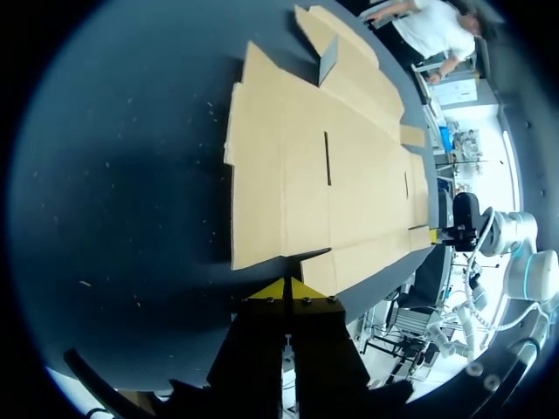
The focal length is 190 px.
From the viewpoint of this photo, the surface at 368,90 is 7.4 inches away.
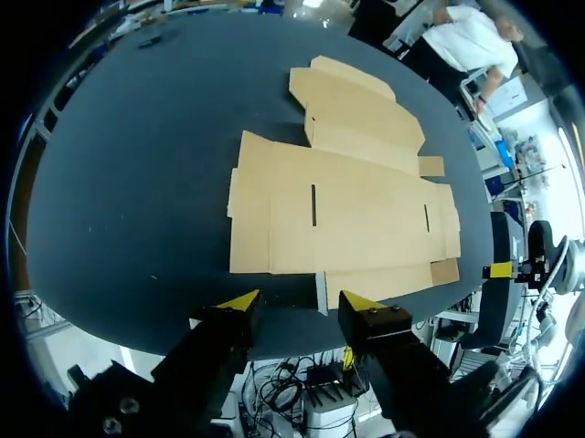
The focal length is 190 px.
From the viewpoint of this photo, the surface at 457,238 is 10.2 inches away.
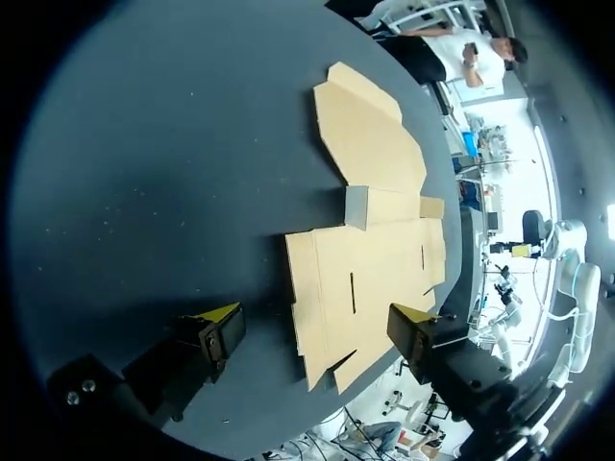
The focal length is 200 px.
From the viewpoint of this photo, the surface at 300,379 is 6.0 inches away.
